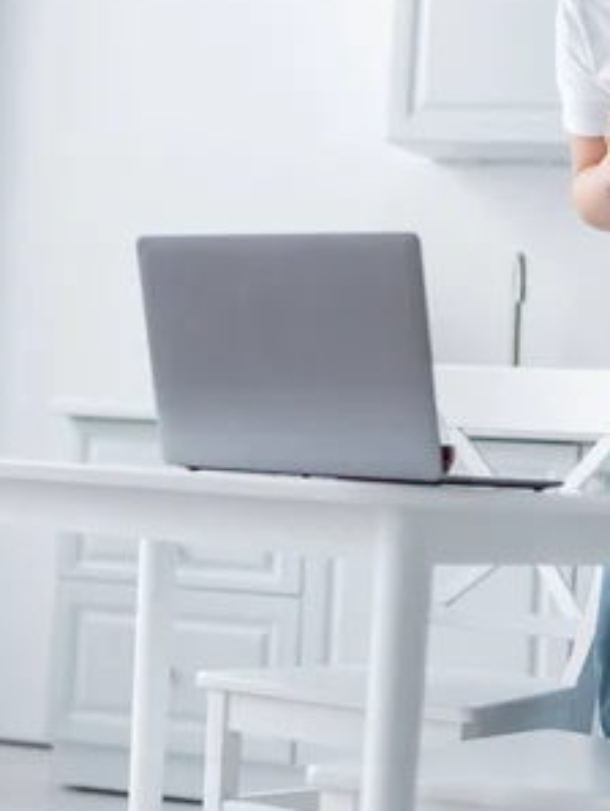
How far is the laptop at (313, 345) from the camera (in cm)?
158.1
